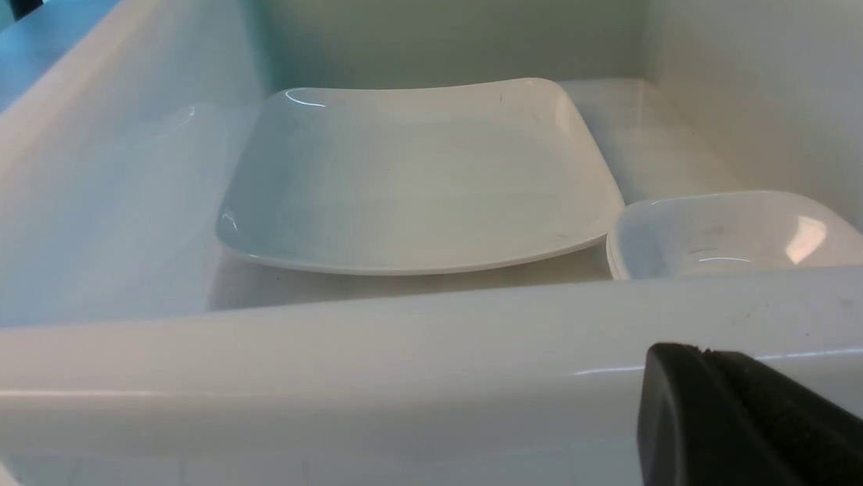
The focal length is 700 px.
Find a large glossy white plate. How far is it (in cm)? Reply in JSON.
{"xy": [415, 181], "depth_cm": 46.6}
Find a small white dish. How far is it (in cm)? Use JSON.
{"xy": [736, 231], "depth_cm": 36.3}
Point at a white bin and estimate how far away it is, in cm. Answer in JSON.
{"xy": [736, 51], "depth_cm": 44.6}
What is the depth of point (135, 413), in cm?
13.4
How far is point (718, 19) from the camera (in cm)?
46.5
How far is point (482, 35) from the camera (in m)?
0.593
